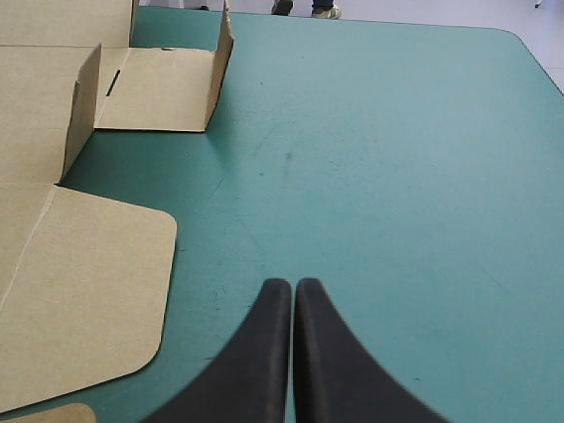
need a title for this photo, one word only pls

Tabletop

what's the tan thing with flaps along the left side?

an opened-out cardboard box

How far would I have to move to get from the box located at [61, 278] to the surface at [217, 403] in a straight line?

11.6 in

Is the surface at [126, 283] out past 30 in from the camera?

no

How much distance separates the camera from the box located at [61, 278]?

13.0 in

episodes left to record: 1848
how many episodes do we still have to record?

1848 episodes

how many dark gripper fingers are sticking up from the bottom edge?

two

